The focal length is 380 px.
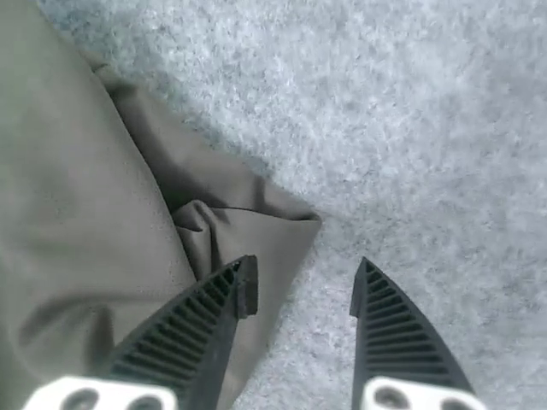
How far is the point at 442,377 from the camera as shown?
0.080 meters

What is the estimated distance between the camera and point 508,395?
188 millimetres

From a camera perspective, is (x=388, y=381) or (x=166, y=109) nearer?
(x=388, y=381)

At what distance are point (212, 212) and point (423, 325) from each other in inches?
3.34

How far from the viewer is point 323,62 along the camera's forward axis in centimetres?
15.4

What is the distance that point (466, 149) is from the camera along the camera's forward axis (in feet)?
0.536

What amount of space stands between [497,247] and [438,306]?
37 mm

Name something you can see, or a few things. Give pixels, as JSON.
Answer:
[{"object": "olive shirt", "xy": [103, 214]}]

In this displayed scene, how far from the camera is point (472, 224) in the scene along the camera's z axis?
6.68 inches

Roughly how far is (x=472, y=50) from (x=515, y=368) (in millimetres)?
148

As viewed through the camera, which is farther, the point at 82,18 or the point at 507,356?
the point at 507,356

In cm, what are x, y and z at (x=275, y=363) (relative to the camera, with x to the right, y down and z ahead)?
(-0.3, 7.3, 17.7)

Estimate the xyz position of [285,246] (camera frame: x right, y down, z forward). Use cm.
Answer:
(0.2, 1.7, 15.8)

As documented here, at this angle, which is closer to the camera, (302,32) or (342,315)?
(302,32)

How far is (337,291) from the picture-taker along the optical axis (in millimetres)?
172

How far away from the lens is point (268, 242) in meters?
0.151

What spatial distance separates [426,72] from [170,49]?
0.334 feet

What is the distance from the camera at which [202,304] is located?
0.103m
